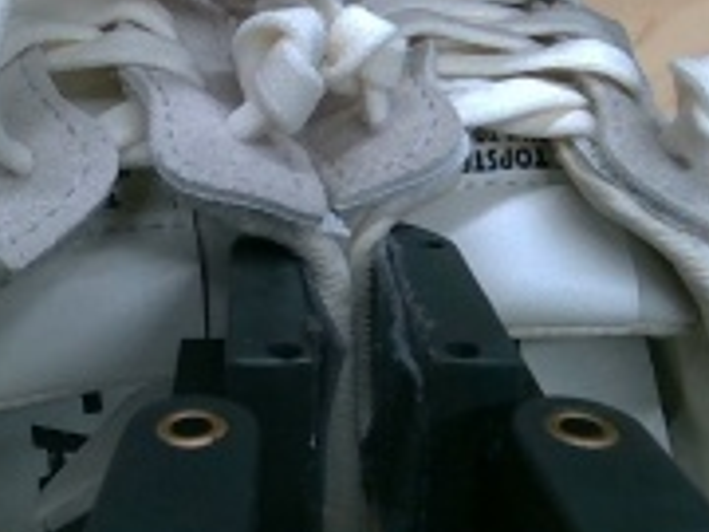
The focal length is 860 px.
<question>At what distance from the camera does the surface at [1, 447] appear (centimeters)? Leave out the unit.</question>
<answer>9.2</answer>
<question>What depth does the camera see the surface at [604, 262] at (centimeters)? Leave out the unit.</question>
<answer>10.4</answer>
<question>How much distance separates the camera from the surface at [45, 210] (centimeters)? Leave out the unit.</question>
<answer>8.0</answer>
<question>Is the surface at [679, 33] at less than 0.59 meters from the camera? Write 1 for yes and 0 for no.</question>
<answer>1</answer>
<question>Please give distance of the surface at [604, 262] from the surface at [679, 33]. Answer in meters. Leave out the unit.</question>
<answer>0.222</answer>
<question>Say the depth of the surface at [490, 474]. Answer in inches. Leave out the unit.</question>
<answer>3.0</answer>
